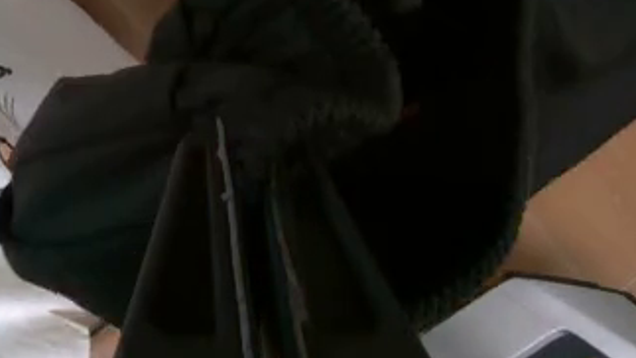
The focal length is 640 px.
depth at the point at (617, 260) ... 1.25 m
the point at (577, 272) distance from viewpoint ... 1.25 m
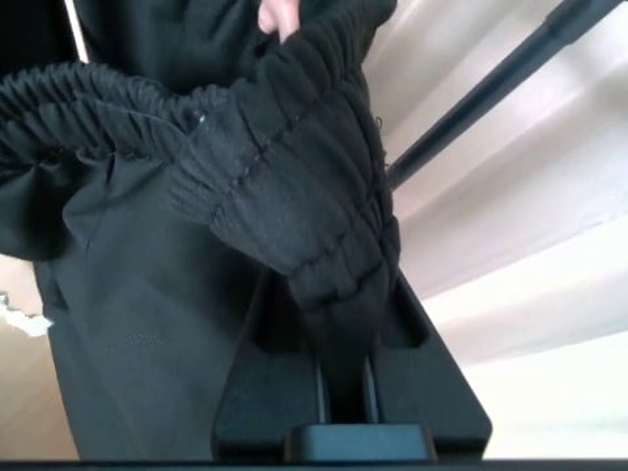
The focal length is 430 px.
depth at the point at (54, 398) ... 0.98 m
the point at (551, 136) distance from viewpoint ... 0.49 m
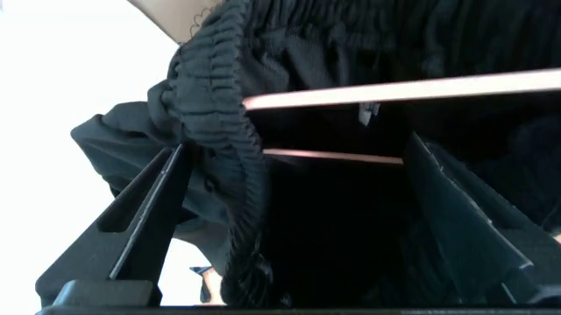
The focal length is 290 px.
depth at the point at (38, 260) ... 0.31 m
the point at (40, 65) distance from viewpoint ... 0.32 m
